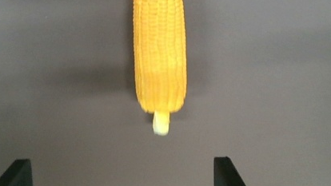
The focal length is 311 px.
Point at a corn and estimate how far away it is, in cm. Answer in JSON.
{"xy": [160, 24], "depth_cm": 26.9}
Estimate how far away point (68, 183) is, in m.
0.37
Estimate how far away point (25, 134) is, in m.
0.35
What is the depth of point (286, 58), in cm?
31.6
